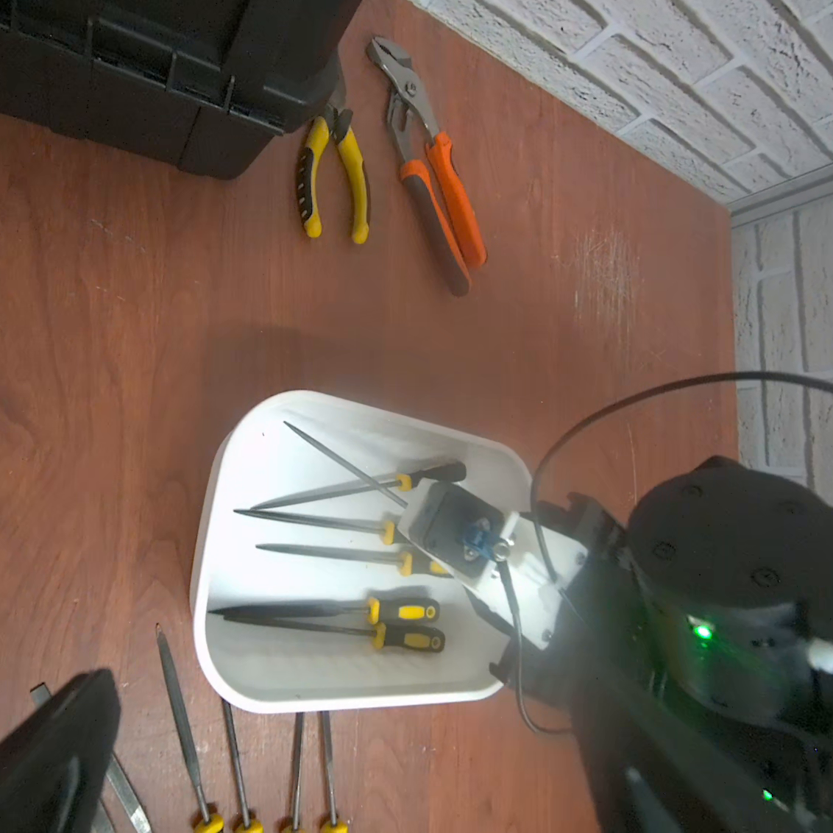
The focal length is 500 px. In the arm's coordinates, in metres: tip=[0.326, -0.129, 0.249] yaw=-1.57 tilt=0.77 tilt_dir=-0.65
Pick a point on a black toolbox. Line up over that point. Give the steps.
Black toolbox: pixel (171, 55)
Spot straight below the gripper: (148, 540)
Offset right in the image ~ -0.017 m, ignoring height (the point only appears right of the landing spot because of the viewpoint)
Offset up in the image ~ 0.206 m
Image right, in the arm's axes = (cos(yaw), sin(yaw)) = (cos(-1.57), sin(-1.57)) = (0.001, -1.000)
Image up, in the arm's axes = (-sin(yaw), cos(yaw)) = (1.000, 0.001)
Move = offset right * image right + offset up * image up = -0.017 * (0.001, -1.000) + 0.206 * (1.000, 0.001) = (0.206, 0.017) m
New position = tip + move = (0.326, -0.129) + (0.206, 0.017) = (0.532, -0.112) m
Distance to move = sqrt(0.206**2 + 0.017**2) = 0.207 m
Already lined up (within 0.02 m)? 0.207 >= 0.02, so no
